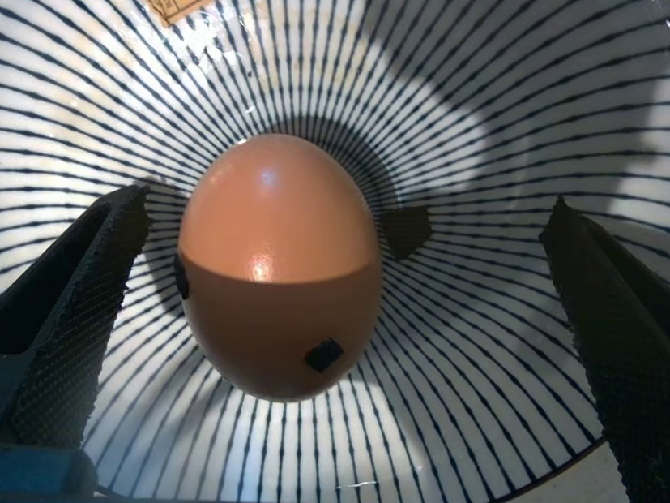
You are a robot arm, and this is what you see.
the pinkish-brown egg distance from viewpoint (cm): 9.7
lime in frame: No
